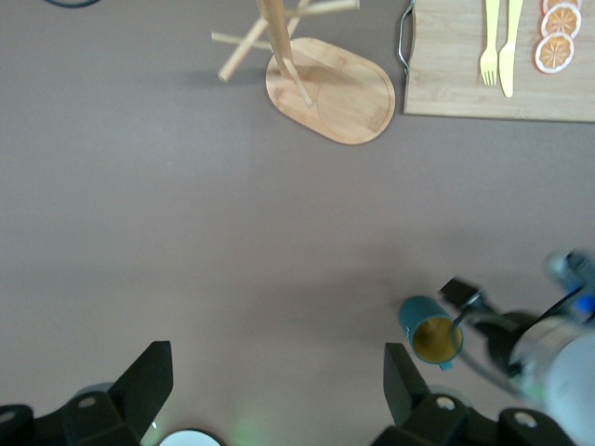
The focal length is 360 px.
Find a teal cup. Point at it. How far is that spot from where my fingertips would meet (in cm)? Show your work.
Where the fingertips would meet: pixel (277, 363), depth ~ 16.4 cm
Teal cup: pixel (437, 348), depth ~ 57.5 cm
Forward = object depth - fingertip depth = 57.5 - 16.4 = 41.1 cm
Right of the fingertips ~ 23.0 cm
Down from the fingertips ~ 13.3 cm
Total distance = sqrt(forward**2 + right**2 + down**2) = sqrt(41.1**2 + 23.0**2 + 13.3**2) = 48.9 cm
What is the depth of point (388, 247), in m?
0.630
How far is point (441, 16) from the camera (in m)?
0.556
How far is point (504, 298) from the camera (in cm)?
63.4
